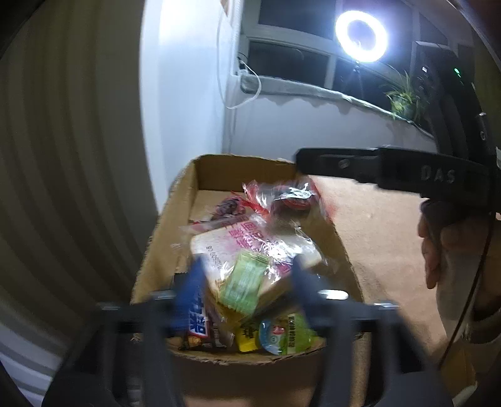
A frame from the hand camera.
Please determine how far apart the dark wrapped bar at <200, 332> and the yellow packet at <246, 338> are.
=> 1.5 inches.
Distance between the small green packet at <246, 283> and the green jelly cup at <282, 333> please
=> 2.4 inches.
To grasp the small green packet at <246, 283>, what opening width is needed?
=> 0.9 inches.
